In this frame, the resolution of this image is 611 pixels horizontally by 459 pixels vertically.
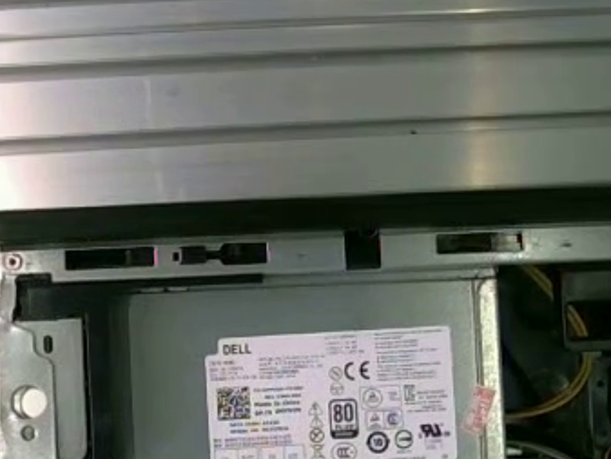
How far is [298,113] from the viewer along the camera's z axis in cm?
39.9

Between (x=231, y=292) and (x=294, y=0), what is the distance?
0.236m

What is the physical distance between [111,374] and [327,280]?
72mm

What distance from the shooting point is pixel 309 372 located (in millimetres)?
221

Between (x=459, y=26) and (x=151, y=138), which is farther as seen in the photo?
(x=459, y=26)

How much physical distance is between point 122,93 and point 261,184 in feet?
0.294

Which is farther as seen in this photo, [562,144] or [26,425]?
[562,144]

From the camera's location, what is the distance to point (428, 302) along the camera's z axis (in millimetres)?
229

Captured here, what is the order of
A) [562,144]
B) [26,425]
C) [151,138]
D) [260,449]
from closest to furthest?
[26,425] → [260,449] → [151,138] → [562,144]

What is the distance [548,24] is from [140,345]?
1.028 ft

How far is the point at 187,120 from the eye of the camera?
0.391 meters

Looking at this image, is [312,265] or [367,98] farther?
[367,98]

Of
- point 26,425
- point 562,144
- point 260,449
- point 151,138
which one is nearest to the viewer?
point 26,425

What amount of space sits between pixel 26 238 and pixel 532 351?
280 millimetres

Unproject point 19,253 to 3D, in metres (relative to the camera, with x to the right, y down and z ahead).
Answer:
(-0.085, 0.007, 0.207)

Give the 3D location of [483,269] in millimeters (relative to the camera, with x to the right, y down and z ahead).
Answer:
(55, 13, 231)

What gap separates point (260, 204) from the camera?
0.215 meters

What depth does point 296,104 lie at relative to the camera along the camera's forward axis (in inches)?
15.74

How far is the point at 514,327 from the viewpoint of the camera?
0.389 metres

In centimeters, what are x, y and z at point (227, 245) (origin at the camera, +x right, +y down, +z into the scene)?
(-2.3, 0.5, 21.4)

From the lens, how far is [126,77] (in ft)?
1.283

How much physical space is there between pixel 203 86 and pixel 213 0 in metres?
0.047

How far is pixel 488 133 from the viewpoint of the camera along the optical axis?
16.13 inches
